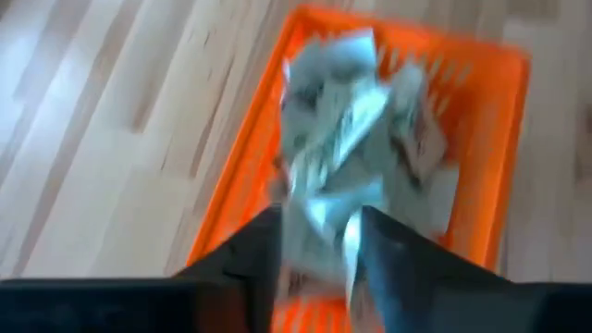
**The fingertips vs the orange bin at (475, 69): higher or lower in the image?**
lower

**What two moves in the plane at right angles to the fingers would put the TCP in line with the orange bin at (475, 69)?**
right: 0.076 meters; up: 0.052 meters

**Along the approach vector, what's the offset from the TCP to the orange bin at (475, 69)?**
approx. 0.056 meters

